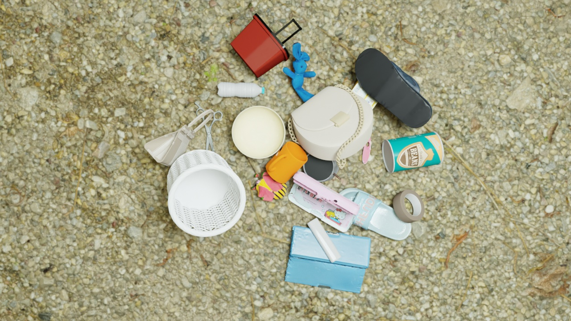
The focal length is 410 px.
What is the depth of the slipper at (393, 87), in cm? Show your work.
Opposite edges: (357, 58), (430, 118)
Real span parallel to the image plane ≈ 26.7 cm
Span in the image = sqrt((430 - 357)^2 + (118 - 58)^2) = 94 px
Depth = focal length * real span / span in the image = 410 * 26.7 / 94 = 116.5 cm
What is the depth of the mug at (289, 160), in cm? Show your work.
Opposite edges: (300, 147), (271, 178)
Real span parallel to the image plane ≈ 12.0 cm
Span in the image = sqrt((300 - 271)^2 + (178 - 147)^2) = 42 px
Depth = focal length * real span / span in the image = 410 * 12.0 / 42 = 117.1 cm
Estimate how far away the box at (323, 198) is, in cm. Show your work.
Opposite edges: (293, 185), (353, 220)
Real span parallel to the image plane ≈ 19.5 cm
Span in the image = sqrt((353 - 293)^2 + (220 - 185)^2) = 69 px
Depth = focal length * real span / span in the image = 410 * 19.5 / 69 = 115.9 cm
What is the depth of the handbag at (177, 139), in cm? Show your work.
Opposite edges: (145, 149), (213, 112)
Real span parallel to the image plane ≈ 21.5 cm
Span in the image = sqrt((213 - 145)^2 + (149 - 112)^2) = 77 px
Depth = focal length * real span / span in the image = 410 * 21.5 / 77 = 114.5 cm
